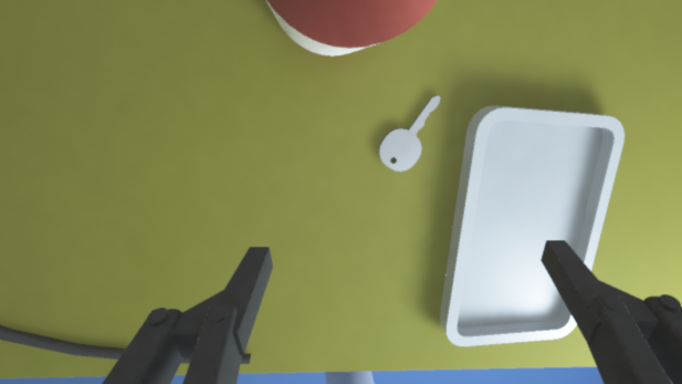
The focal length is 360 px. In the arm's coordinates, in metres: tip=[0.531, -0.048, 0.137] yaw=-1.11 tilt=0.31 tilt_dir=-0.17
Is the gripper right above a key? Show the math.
Key: at (405, 142)
Where the gripper would land: (361, 169)
Offset right in the picture ≈ 0.026 m
Offset up in the picture ≈ 0.016 m
Picture right, in the arm's axes = (cos(yaw), sin(yaw)) = (cos(-1.11), sin(-1.11)) = (0.445, -0.896)
Picture up, in the arm's axes = (-sin(yaw), cos(yaw)) = (0.896, 0.445)
Move = offset right * picture right + offset up * picture up = 0.026 * (0.445, -0.896) + 0.016 * (0.896, 0.445) = (0.026, -0.016) m
Goal = tip + move = (0.531, -0.048) + (0.026, -0.016) = (0.557, -0.064) m
Length of the move = sqrt(0.026^2 + (-0.016)^2) = 0.031 m
Lined up (within 0.02 m)? 0.031 >= 0.02, so no
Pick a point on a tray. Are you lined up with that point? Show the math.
Tray: at (520, 216)
Where the gripper would land: (361, 169)
Offset right in the picture ≈ 0.108 m
Offset up in the picture ≈ -0.039 m
Picture right, in the arm's axes = (cos(yaw), sin(yaw)) = (cos(-1.11), sin(-1.11)) = (0.445, -0.896)
Picture up, in the arm's axes = (-sin(yaw), cos(yaw)) = (0.896, 0.445)
Move = offset right * picture right + offset up * picture up = 0.108 * (0.445, -0.896) + (-0.039) * (0.896, 0.445) = (0.013, -0.114) m
Goal = tip + move = (0.531, -0.048) + (0.013, -0.114) = (0.544, -0.162) m
Length of the move = sqrt(0.013^2 + (-0.114)^2) = 0.115 m
Lined up (within 0.02 m)? 0.115 >= 0.02, so no
